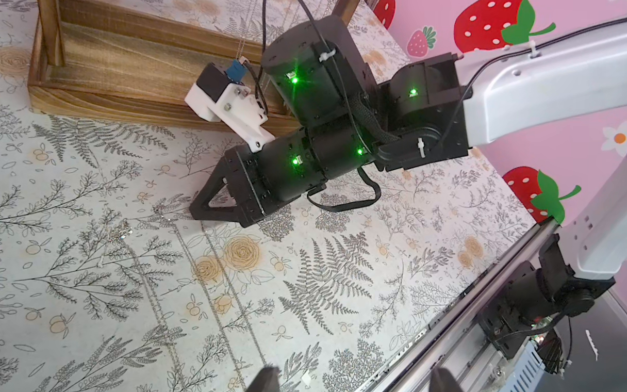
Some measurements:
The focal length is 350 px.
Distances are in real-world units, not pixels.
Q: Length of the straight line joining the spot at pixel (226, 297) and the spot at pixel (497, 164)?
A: 69.8 cm
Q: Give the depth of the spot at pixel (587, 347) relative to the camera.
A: 52.3 cm
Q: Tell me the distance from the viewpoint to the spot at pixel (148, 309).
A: 34.3 cm
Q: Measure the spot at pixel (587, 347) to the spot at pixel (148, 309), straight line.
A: 64.5 cm
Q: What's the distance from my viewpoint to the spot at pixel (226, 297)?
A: 37.2 cm
